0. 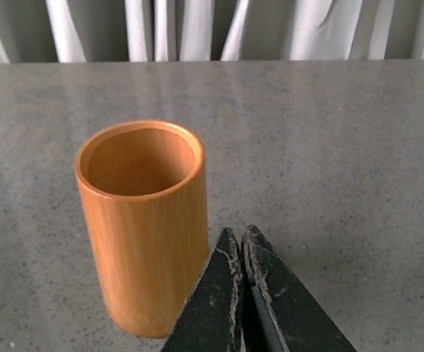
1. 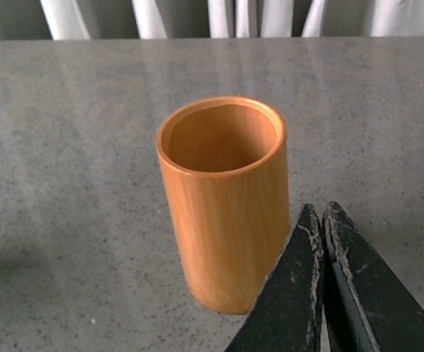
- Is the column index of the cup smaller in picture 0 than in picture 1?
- yes
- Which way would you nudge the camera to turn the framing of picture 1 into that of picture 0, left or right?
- right
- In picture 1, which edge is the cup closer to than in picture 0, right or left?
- right
